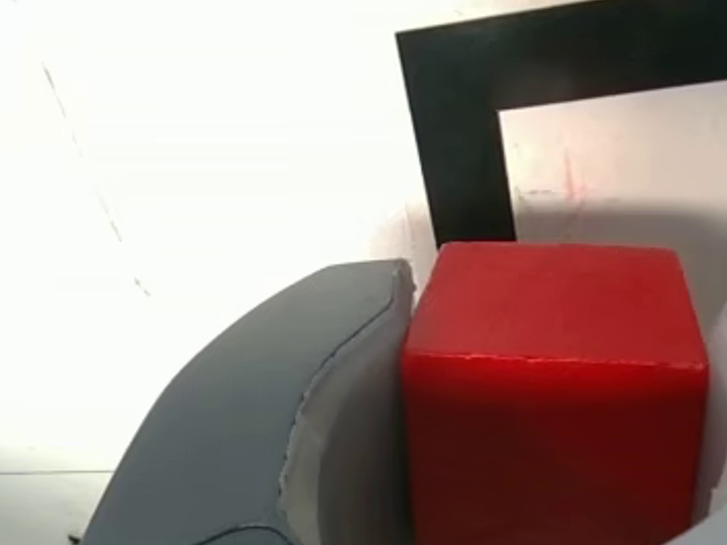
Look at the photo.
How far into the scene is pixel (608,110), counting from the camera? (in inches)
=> around 6.3 in
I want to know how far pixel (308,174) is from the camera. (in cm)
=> around 18.3 cm
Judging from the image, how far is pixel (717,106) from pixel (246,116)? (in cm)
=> around 9.7 cm
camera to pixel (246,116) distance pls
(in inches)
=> around 7.1 in
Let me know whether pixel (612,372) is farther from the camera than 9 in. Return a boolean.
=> false
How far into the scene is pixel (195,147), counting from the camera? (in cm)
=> around 18.6 cm
